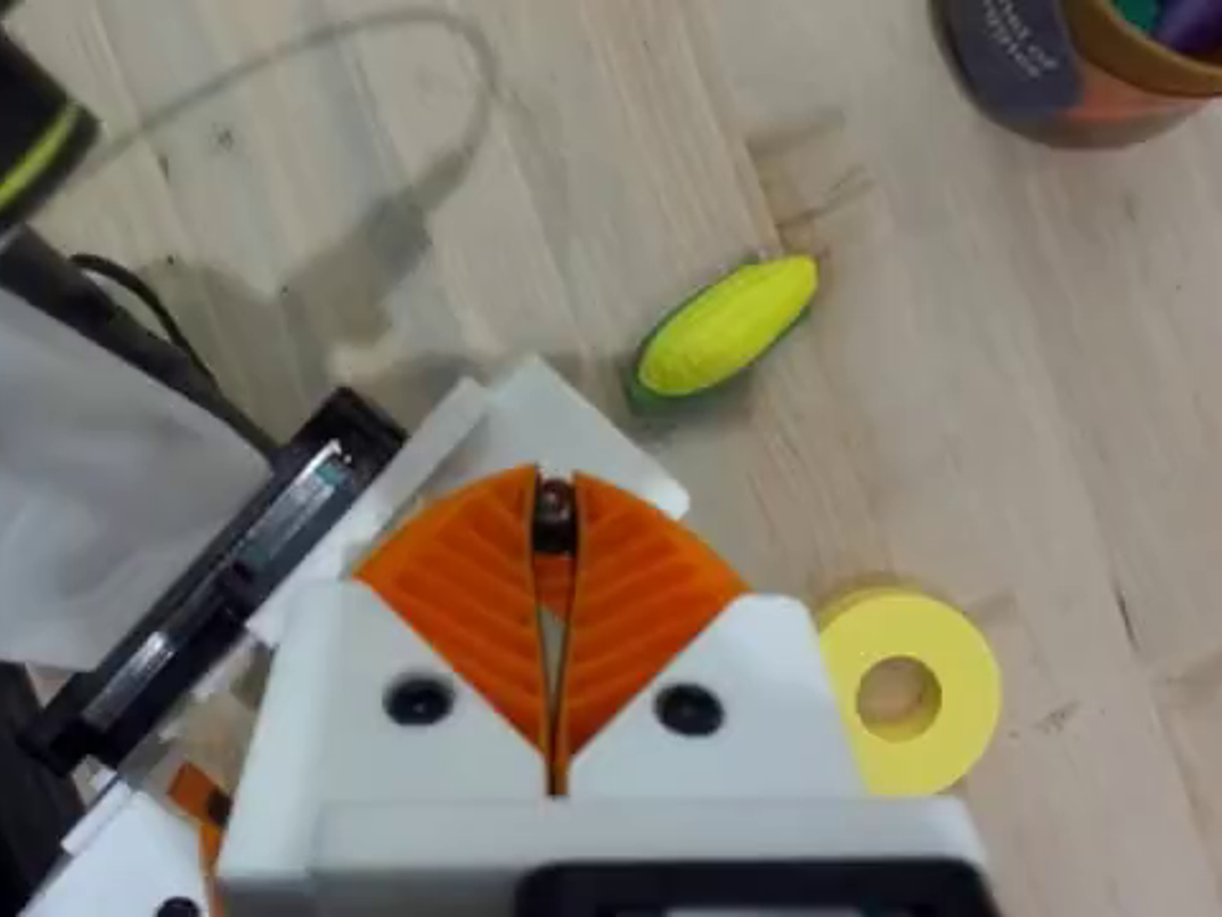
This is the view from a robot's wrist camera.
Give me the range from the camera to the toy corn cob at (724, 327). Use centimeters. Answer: I'd say 35.5 cm.
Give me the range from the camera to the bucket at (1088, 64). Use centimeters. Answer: I'd say 31.5 cm.
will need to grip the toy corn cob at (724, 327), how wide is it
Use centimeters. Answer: Somewhere near 3.4 cm.
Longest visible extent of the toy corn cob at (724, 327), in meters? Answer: Looks like 0.088 m.
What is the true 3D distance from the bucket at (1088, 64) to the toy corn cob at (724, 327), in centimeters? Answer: Roughly 14.8 cm in a straight line.
